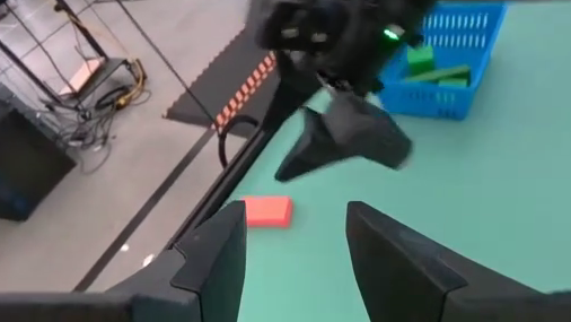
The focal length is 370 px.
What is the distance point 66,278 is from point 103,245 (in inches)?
7.99

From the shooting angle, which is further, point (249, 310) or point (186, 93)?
point (186, 93)

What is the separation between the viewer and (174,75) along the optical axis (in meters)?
2.404

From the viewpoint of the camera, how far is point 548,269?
0.285 metres

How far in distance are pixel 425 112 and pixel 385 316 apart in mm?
364

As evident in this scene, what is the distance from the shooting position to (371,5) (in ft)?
0.767

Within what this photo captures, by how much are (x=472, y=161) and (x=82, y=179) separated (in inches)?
82.92

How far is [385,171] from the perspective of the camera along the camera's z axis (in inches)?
15.40

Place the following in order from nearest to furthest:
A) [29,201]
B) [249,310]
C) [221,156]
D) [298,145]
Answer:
[298,145] → [249,310] → [221,156] → [29,201]

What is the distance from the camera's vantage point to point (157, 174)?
1.799 metres

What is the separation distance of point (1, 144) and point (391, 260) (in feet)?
7.319

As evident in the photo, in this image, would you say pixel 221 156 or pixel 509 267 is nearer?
pixel 509 267

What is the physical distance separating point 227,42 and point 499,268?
239.3 cm

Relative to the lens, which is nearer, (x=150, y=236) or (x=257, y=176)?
(x=257, y=176)

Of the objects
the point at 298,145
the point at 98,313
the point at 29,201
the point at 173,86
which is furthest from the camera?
the point at 173,86

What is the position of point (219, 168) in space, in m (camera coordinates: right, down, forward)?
(-0.307, 0.036, 1.670)

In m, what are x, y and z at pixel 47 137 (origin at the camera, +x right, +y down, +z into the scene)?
(-1.313, -0.131, 1.934)

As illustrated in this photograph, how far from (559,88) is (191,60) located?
2343mm

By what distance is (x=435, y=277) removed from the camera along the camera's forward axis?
0.064 m

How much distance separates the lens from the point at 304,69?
0.296 metres

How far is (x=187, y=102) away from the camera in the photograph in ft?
6.999

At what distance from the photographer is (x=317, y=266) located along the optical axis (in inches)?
13.56

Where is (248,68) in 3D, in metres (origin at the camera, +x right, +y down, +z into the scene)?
(-0.219, -0.543, 2.131)
